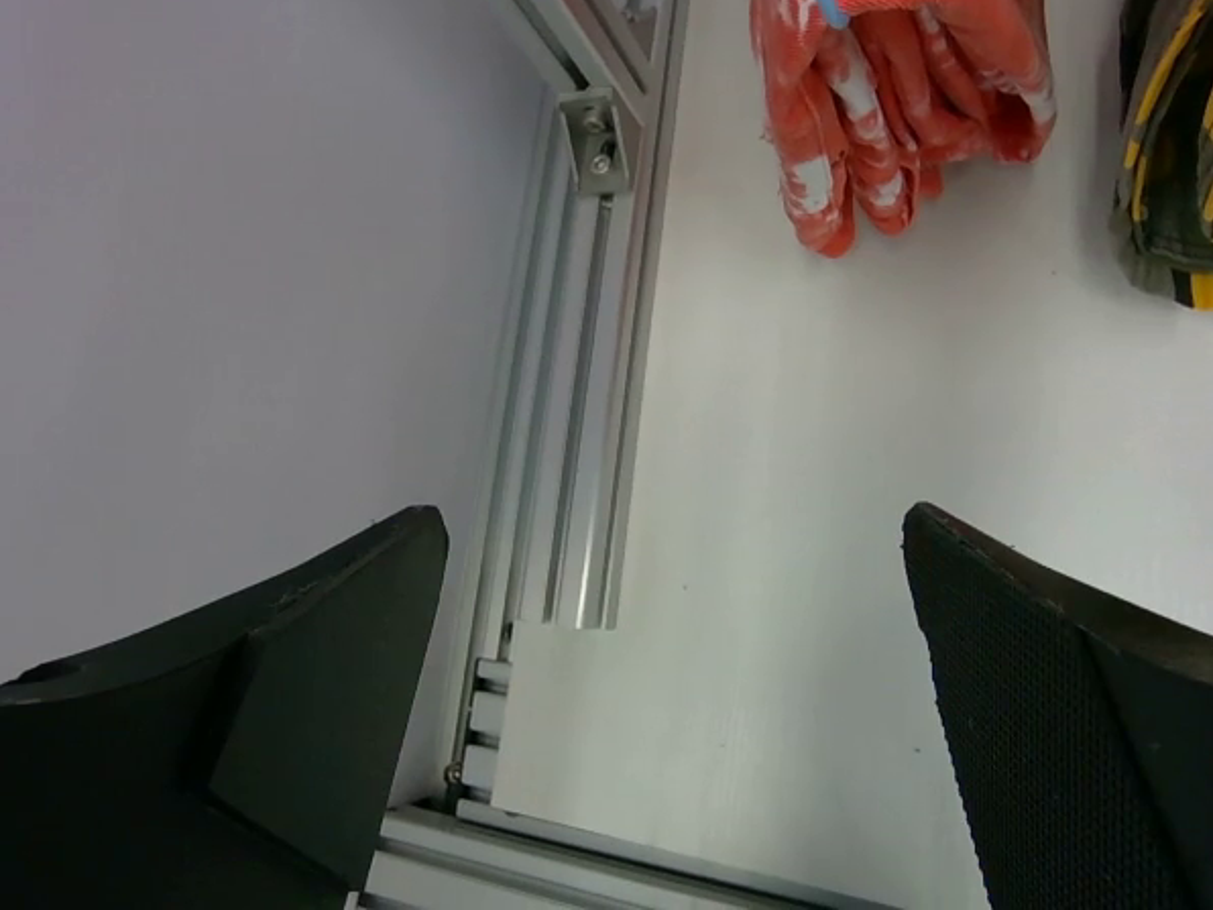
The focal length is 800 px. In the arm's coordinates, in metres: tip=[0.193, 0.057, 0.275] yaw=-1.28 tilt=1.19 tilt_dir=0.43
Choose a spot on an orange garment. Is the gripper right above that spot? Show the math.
Orange garment: at (933, 80)
Going straight down, the gripper lands at: (853, 612)
Error right in the image ≈ 0.061 m
Error up in the image ≈ 0.179 m
Image right, in the arm's axes = (cos(yaw), sin(yaw)) = (cos(-1.28), sin(-1.28)) = (0.287, -0.958)
Image up, in the arm's axes = (-sin(yaw), cos(yaw)) = (0.958, 0.287)
Move = error right · image right + error up · image up = 0.061 · (0.287, -0.958) + 0.179 · (0.958, 0.287) = (0.189, -0.007) m
Goal = tip + move = (0.193, 0.057) + (0.189, -0.007) = (0.382, 0.050) m
Length of the move = √(0.189² + (-0.007)²) = 0.189 m
Lined up (within 0.02 m)? 0.189 ≥ 0.02, so no
